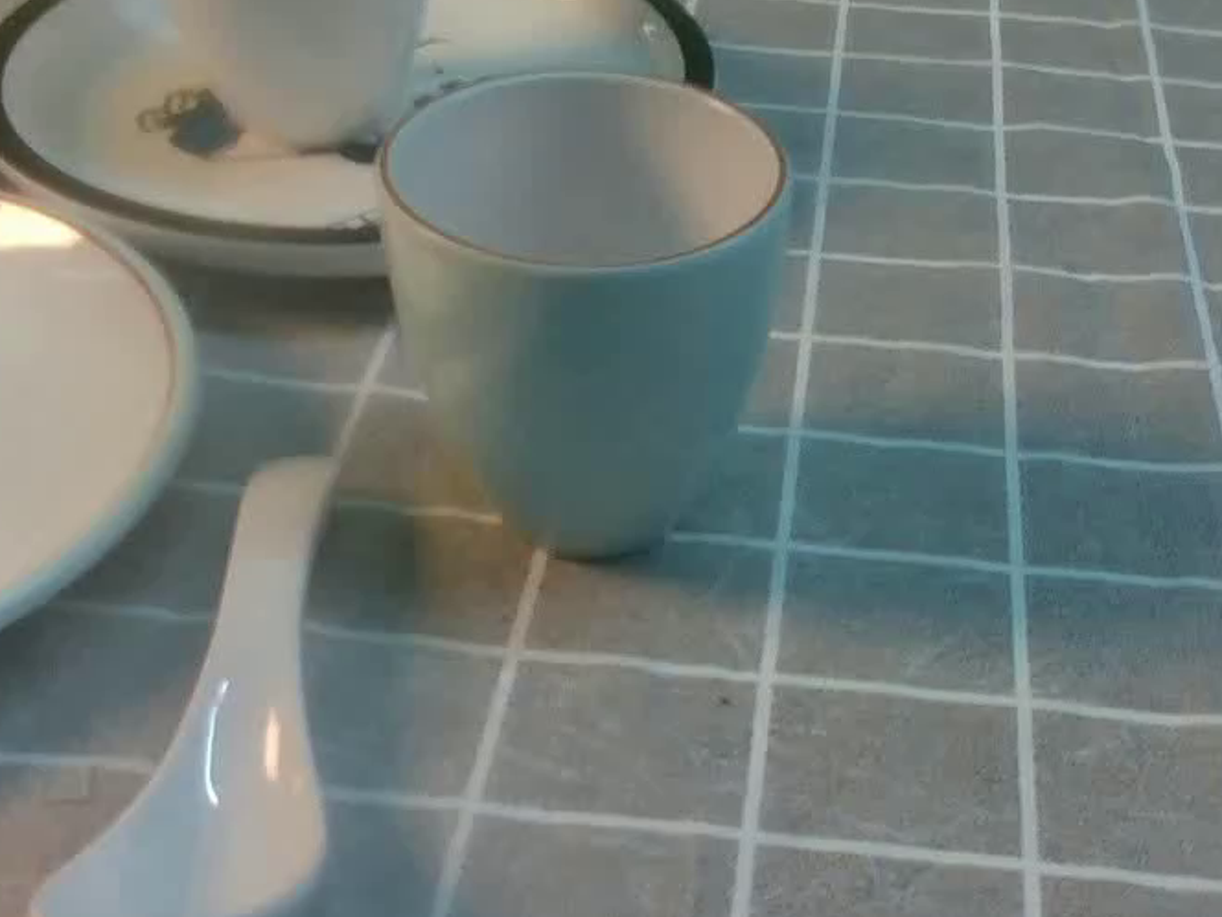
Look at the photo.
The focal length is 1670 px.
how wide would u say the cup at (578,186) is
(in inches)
2.7 inches
